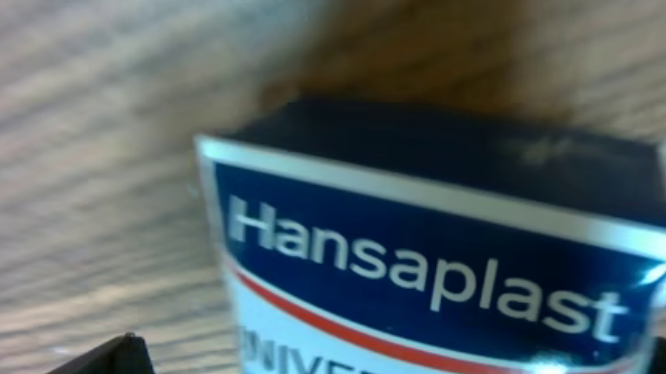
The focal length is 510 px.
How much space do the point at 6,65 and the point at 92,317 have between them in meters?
0.07

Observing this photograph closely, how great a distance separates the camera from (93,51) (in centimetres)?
11.7

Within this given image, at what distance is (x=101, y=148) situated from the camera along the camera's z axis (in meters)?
0.13

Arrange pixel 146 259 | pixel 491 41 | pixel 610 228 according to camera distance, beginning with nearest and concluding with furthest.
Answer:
pixel 610 228
pixel 491 41
pixel 146 259

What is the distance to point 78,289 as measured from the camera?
5.87 inches

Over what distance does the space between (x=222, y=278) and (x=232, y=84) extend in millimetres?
56

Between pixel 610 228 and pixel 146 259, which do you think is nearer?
pixel 610 228

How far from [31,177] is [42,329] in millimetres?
52

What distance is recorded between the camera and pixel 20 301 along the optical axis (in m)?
0.15

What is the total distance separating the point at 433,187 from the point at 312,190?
16 millimetres

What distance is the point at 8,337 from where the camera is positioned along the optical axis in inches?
6.29

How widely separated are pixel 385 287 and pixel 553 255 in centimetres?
2.2

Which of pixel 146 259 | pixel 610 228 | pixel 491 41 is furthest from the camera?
pixel 146 259

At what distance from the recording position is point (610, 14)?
0.10m

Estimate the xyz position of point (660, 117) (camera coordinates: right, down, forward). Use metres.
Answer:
(0.077, -0.017, 0.111)

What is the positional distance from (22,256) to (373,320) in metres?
0.12

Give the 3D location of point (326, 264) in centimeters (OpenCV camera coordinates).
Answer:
(-0.1, 1.1, 7.0)

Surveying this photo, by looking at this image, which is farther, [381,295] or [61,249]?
[61,249]

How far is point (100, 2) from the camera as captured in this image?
0.366ft

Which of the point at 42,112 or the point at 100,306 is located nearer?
the point at 42,112

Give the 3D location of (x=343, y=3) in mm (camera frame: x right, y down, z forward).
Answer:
(3, -39, 107)

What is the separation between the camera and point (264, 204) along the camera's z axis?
7.0 centimetres

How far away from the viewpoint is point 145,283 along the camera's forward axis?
146 millimetres
